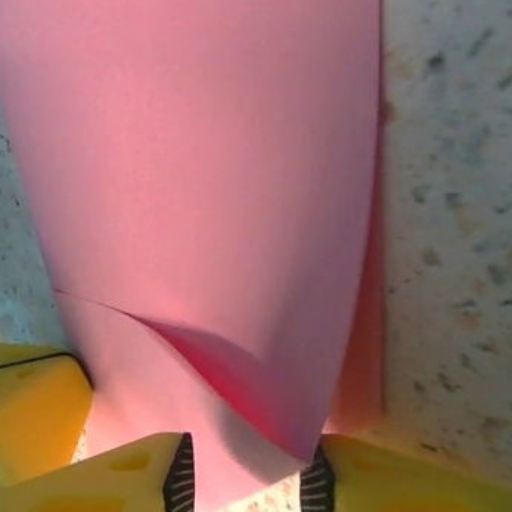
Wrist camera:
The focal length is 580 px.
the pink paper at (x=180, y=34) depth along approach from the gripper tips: 28 mm
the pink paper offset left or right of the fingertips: left by 11 mm
